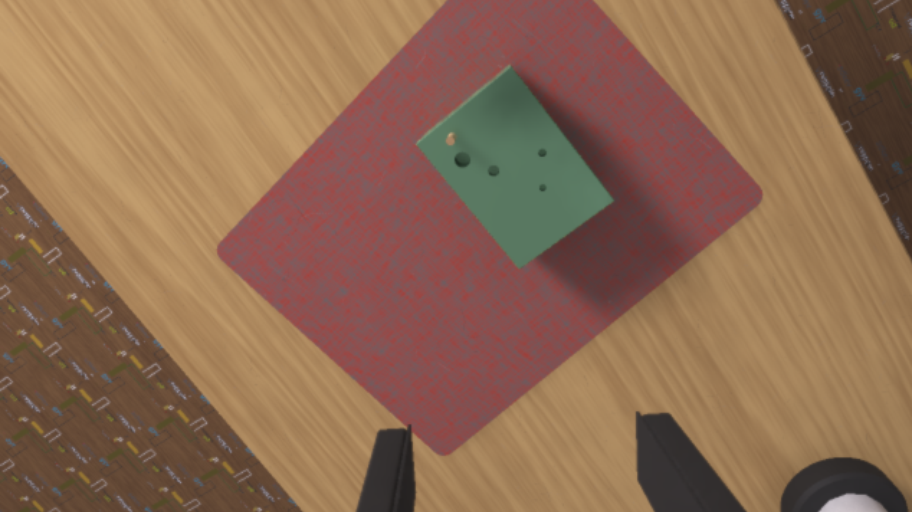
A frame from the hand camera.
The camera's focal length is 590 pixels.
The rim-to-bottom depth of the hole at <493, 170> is 7 millimeters.
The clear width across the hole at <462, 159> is 10 millimeters.
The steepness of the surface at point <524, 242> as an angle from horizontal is 0°.
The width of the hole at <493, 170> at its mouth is 7 millimeters.
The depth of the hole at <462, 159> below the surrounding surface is 14 millimeters.
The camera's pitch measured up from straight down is 20°.
